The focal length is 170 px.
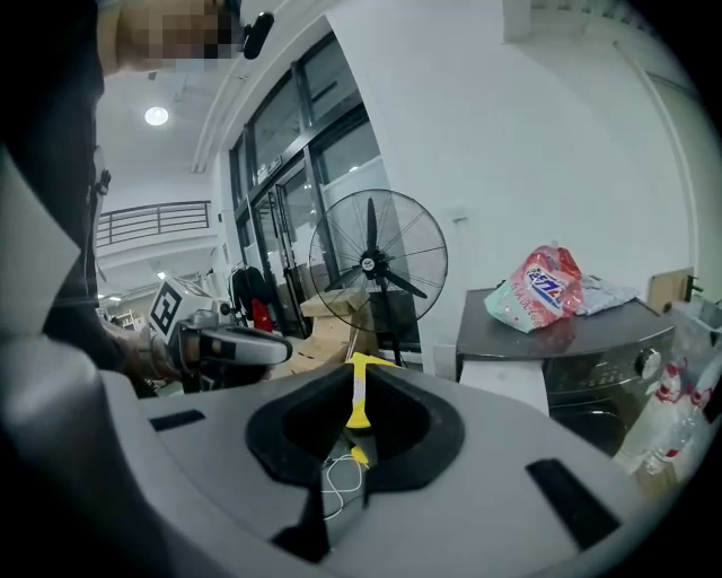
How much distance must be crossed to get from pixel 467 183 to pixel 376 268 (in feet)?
2.364

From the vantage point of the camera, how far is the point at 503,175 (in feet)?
2.184

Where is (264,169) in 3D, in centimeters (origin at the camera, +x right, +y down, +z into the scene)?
(-146.5, -173.9, 210.8)

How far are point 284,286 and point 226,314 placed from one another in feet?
8.522

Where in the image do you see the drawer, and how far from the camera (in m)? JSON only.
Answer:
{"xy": [502, 378], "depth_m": 0.260}

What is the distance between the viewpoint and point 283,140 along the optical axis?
1.964m

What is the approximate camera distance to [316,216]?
181.6cm

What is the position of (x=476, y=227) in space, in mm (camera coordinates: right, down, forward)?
(660, -321, 832)

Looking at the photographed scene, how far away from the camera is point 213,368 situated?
0.491 feet

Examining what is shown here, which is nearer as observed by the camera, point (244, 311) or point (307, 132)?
point (307, 132)

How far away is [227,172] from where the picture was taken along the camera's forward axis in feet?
9.541

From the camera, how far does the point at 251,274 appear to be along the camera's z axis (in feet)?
8.687

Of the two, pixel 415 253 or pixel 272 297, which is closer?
pixel 415 253

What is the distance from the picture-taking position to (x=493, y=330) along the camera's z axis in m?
0.373

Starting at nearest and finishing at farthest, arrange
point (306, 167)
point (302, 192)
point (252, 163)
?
point (306, 167) < point (302, 192) < point (252, 163)

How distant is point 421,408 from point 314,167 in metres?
2.228

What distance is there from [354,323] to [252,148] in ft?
12.458

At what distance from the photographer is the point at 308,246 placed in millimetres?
2075
